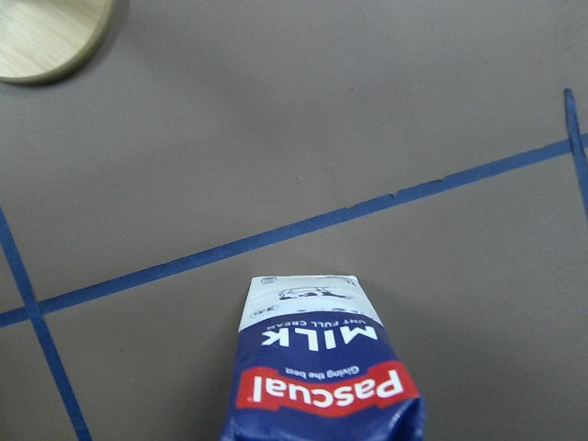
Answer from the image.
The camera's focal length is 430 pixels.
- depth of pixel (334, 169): 29.4 cm.
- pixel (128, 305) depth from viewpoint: 30.1 cm.
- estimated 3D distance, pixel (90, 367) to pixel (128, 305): 5.3 cm.
